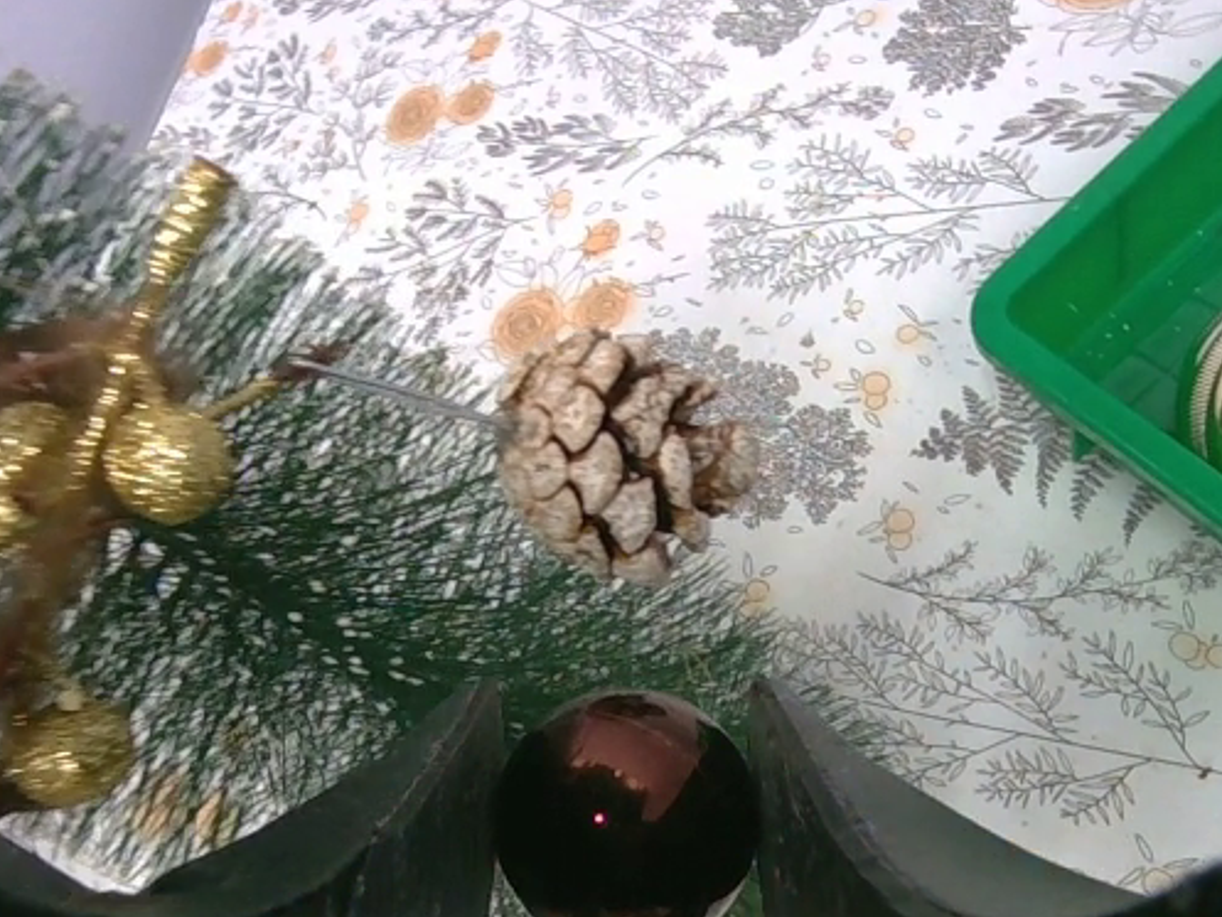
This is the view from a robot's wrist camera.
Input: If the gold glitter ball near <18, 431> tows the pale-tipped pine cone near <613, 473> behind it, which way is the pair heading in the image, right or left?
Output: left
Input: Using column numbers that increase to the right, is the column of the gold glitter bauble near <165, 456> the smaller number compared with the pale-tipped pine cone near <613, 473>?
Output: yes
Input: With a dark bar growing down from the image's top, would the gold glitter bauble near <165, 456> stay uncovered longer than the dark red bauble near <625, 800>?
Output: no
Input: For a narrow frame that holds only half the photo, right or left, which half should go in so the gold glitter ball near <18, 431> is included?
Output: left
Input: In a depth map coloured red for near and blue for far, would the gold glitter bauble near <165, 456> be bluer than the pale-tipped pine cone near <613, 473>?
Output: no
